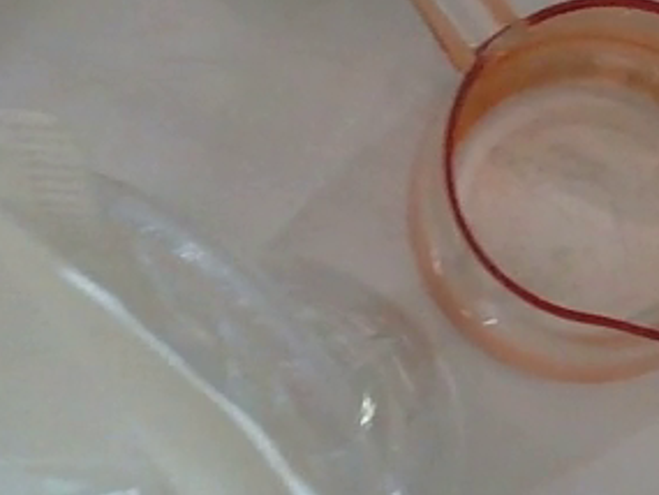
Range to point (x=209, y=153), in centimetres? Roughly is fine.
31
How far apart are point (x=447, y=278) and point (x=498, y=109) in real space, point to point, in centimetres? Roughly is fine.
6
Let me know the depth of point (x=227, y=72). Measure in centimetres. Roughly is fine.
31
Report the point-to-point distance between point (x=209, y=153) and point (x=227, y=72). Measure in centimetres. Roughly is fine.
3
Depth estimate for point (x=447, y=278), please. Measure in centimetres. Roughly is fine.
29
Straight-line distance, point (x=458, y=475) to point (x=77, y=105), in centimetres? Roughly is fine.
18
